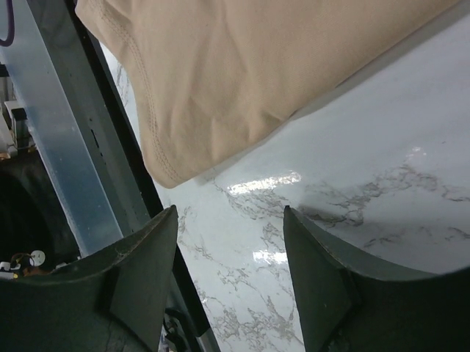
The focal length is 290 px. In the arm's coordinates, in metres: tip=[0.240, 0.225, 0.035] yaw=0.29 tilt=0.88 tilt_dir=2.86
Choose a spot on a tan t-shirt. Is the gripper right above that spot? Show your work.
Tan t-shirt: at (242, 73)
Going straight down, the gripper lands at: (265, 197)
Error right in the image ≈ -0.011 m
Error up in the image ≈ 0.068 m
Image right, in the arm's axes = (cos(yaw), sin(yaw)) = (cos(0.29), sin(0.29)) = (0.958, 0.286)
Image up, in the arm's axes = (-sin(yaw), cos(yaw)) = (-0.286, 0.958)
Move = error right · image right + error up · image up = -0.011 · (0.958, 0.286) + 0.068 · (-0.286, 0.958) = (-0.030, 0.062) m
New position = tip + move = (0.240, 0.225) + (-0.030, 0.062) = (0.210, 0.287) m
Distance to move = √((-0.030)² + 0.062²) = 0.069 m
Lined up (within 0.02 m)? 0.069 ≥ 0.02, so no
